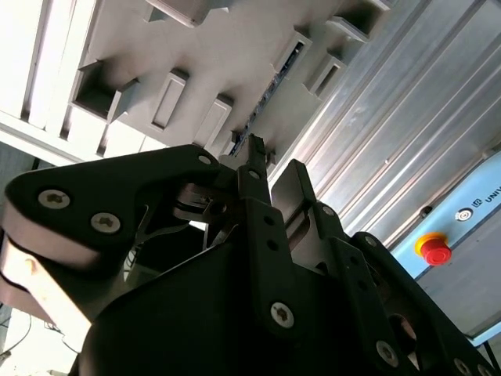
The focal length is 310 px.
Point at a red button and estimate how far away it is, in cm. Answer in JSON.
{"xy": [435, 252], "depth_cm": 33.5}
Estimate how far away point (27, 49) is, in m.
0.28
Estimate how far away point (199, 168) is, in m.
0.11
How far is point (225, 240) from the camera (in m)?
0.10
